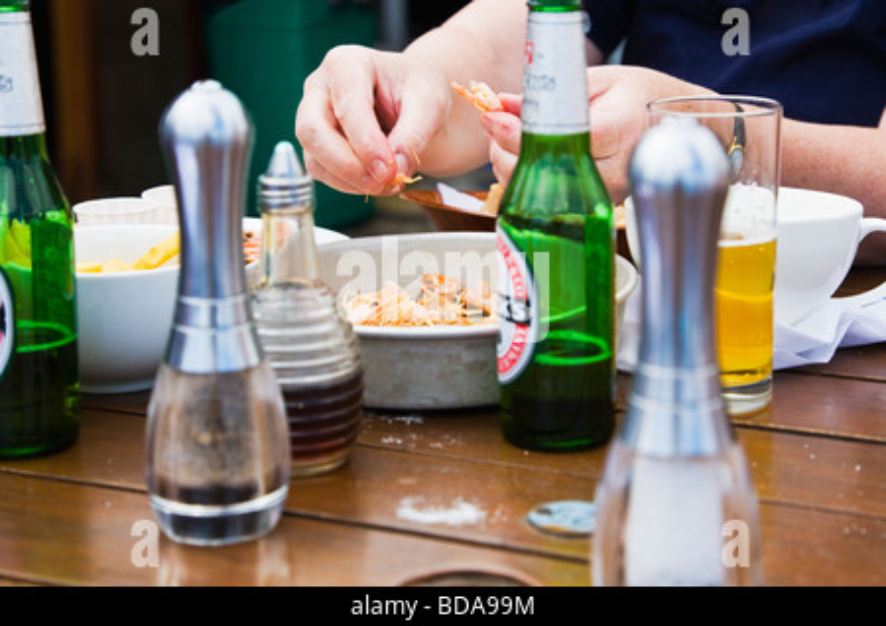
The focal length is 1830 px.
- depth from camera for the white ceramic bowl seen at [430, 347]
- 92.7 centimeters
- Where along the depth axis is the metal shaker top seen at [211, 231], counting from the camera?
- 76.1 centimeters
- Please report the distance between the lens and the chrome salt shaker seen at [676, 390].
- 70.4 centimeters
- Estimate the real-world distance between the metal shaker top seen at [211, 231] and the white ceramic bowl seen at [430, 347].
- 19.6 centimeters
- The bottle cap seen at [284, 182] is how far from the camera?
- 81.7 centimeters
- checking depth order, pixel [558, 117] or pixel [353, 260] nearer the camera?
- pixel [558, 117]
- What is the direct line distance between pixel [353, 260] and the bottle cap seen at [284, 182]?
- 26.2 centimeters
